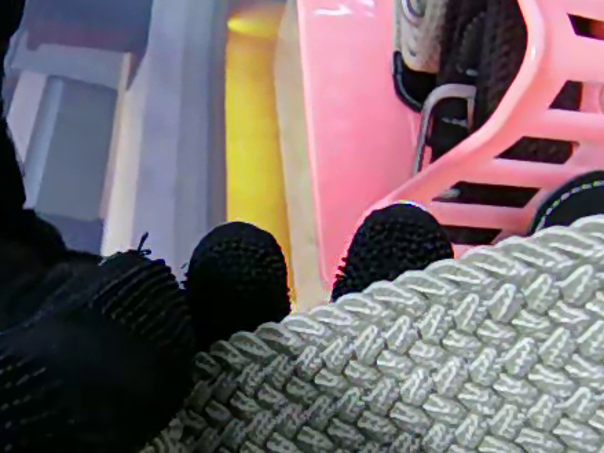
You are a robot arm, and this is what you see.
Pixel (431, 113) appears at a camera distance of 31.4cm.
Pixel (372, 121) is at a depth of 37.6cm.
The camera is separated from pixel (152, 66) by 81.2cm.
